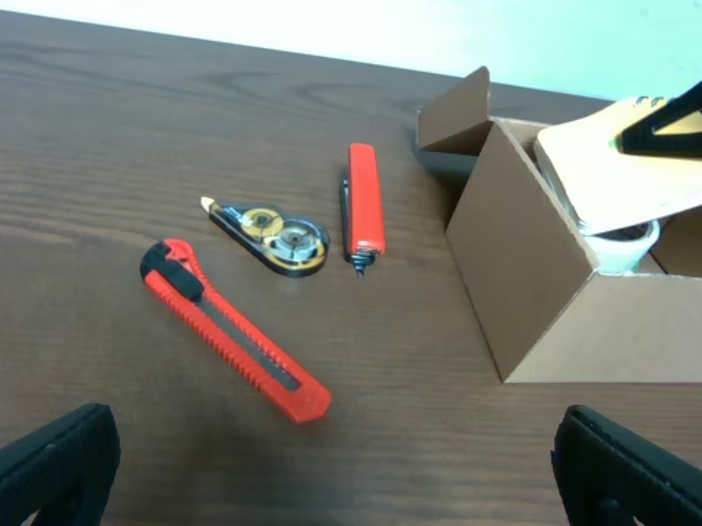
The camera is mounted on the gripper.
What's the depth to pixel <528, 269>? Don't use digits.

twenty-six centimetres

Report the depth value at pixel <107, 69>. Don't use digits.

forty-five centimetres

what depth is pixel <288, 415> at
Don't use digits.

twenty-four centimetres

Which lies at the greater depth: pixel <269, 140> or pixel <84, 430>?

pixel <269, 140>

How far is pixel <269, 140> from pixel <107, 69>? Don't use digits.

nineteen centimetres

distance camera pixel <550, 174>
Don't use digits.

twenty-nine centimetres

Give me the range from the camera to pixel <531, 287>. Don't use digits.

twenty-six centimetres

